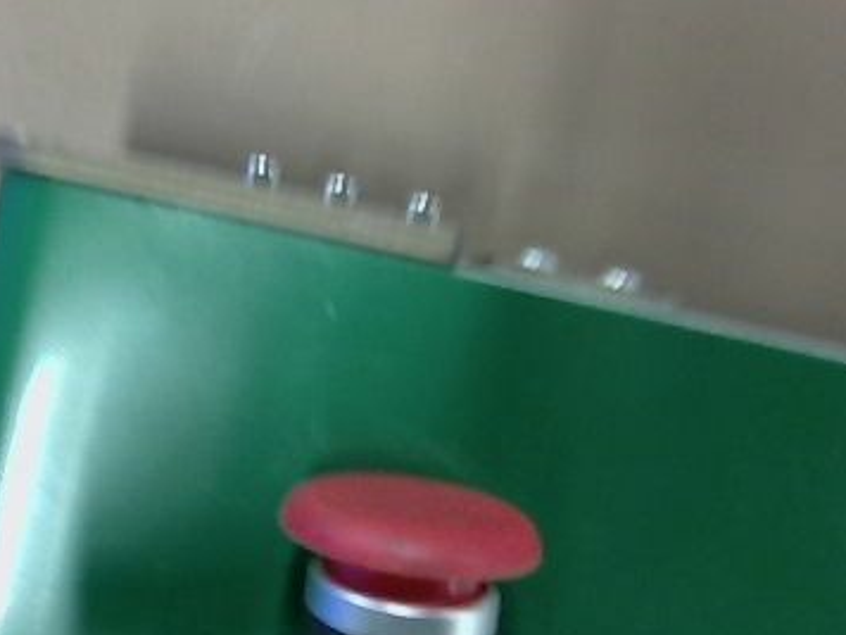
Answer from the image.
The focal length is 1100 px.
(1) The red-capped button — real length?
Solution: Roughly 44 mm.
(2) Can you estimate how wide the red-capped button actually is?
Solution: Roughly 21 mm.
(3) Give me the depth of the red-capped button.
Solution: Roughly 176 mm.
